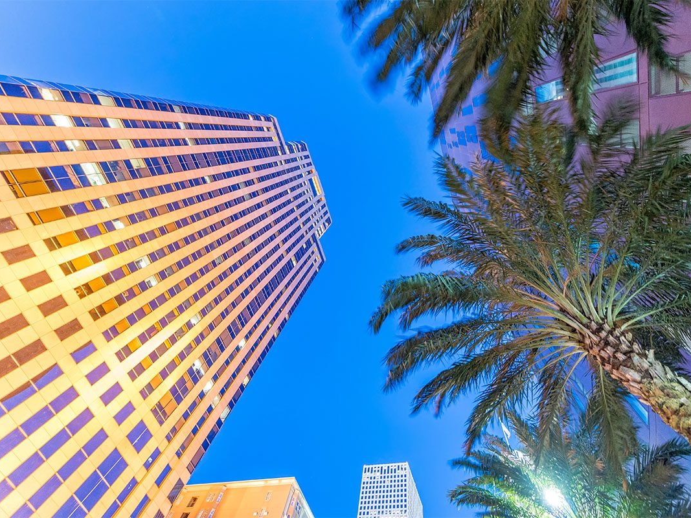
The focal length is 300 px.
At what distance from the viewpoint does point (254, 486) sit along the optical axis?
45114 millimetres

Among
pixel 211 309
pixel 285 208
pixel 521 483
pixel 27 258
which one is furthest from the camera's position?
pixel 285 208

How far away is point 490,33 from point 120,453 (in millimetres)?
31114

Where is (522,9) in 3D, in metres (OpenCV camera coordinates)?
(3.00, -4.23, 5.04)

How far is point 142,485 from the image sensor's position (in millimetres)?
22529

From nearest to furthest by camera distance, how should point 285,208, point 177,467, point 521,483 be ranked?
point 521,483 → point 177,467 → point 285,208

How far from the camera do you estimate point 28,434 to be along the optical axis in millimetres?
17176

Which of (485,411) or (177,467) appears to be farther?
(177,467)

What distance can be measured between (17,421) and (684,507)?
2895 centimetres

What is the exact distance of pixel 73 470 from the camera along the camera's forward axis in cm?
1871

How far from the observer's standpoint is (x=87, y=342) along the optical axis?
2128 cm

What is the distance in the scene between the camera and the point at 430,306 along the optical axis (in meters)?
7.91

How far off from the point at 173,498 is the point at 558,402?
1342 inches

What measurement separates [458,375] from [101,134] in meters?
35.2

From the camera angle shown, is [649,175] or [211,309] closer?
[649,175]

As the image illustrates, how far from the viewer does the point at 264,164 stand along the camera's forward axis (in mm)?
62475

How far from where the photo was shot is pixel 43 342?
18907 mm

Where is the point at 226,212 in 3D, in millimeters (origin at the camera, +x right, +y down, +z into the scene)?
(-17578, -6929, 43755)

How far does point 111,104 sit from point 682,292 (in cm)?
4219

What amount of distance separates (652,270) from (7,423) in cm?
2904

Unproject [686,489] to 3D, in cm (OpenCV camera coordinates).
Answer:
(1350, 915, 1182)

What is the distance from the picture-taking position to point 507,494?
1117 cm

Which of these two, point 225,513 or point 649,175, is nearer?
point 649,175
